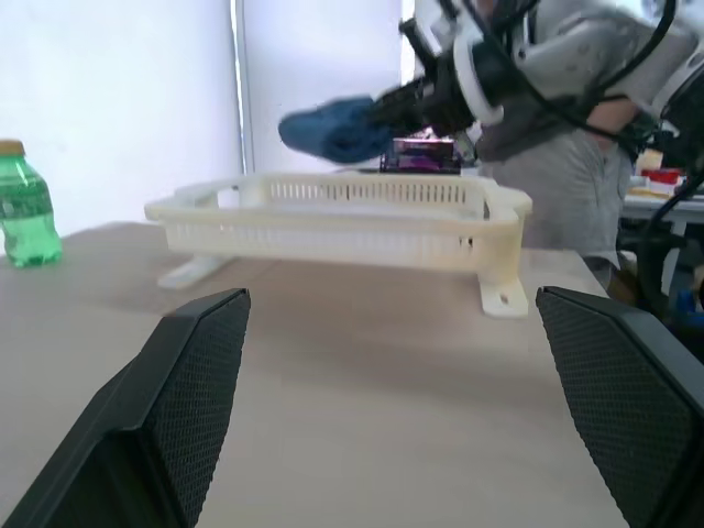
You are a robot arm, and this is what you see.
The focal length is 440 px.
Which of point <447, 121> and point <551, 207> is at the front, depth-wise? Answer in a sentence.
It looks like point <447, 121> is nearer.
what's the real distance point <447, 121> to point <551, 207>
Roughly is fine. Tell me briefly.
29 inches or so.
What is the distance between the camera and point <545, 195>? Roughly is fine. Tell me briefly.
Somewhere near 38 inches.
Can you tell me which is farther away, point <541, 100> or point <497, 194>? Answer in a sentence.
It's point <497, 194>.
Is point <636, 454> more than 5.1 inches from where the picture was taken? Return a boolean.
False
